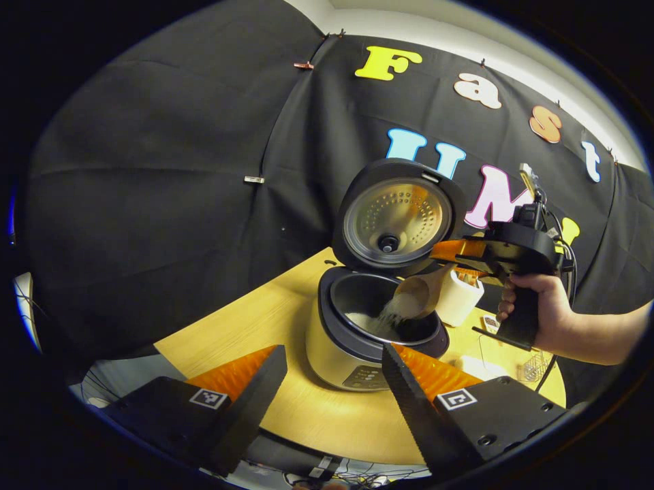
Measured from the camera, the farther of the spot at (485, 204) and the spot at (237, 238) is the spot at (237, 238).
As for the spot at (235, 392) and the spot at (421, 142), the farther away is the spot at (421, 142).
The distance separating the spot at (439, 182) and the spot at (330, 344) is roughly 32 centimeters.
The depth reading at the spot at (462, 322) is 59 centimeters.
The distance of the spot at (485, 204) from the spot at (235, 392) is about 97 centimeters.
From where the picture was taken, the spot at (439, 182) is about 31 centimeters away.
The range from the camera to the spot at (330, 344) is 25 centimeters.
